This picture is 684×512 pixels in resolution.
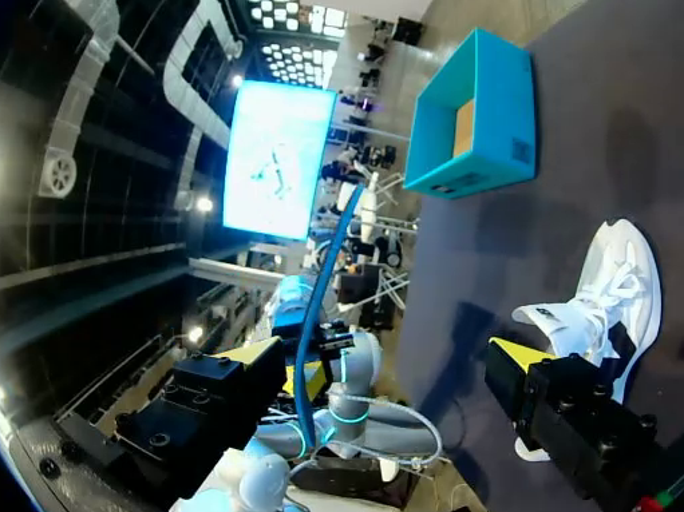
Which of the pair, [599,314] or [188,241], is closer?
[599,314]

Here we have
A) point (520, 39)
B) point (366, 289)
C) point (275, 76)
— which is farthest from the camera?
point (275, 76)

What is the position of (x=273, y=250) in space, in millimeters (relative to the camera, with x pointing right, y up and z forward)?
(-1528, 108, 6171)

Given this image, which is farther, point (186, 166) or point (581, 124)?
point (186, 166)

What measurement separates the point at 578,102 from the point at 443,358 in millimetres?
647

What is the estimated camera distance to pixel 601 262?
202 millimetres

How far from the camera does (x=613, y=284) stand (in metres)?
0.170

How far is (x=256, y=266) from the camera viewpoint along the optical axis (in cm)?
641.0

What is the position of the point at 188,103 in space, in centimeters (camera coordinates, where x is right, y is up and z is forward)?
(-335.1, 303.7, 461.3)

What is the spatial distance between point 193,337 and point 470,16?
8282 millimetres

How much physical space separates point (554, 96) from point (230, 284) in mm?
6822

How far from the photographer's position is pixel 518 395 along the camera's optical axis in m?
0.070

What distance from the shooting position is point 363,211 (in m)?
2.965

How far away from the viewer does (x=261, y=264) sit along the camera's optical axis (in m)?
6.383

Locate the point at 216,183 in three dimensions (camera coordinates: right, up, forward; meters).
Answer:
(-3.101, 1.677, 6.210)

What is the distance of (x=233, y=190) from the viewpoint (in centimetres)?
178.4

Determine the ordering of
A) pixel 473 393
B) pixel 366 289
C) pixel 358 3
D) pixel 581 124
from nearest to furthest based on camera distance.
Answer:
pixel 581 124
pixel 473 393
pixel 366 289
pixel 358 3

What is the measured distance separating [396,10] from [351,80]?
80.51 inches

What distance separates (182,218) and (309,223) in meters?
4.926

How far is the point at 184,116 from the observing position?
466.7 centimetres

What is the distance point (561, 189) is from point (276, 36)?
24.839 feet

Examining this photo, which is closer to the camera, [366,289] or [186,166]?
[366,289]

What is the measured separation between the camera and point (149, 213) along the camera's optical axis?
14.815 ft
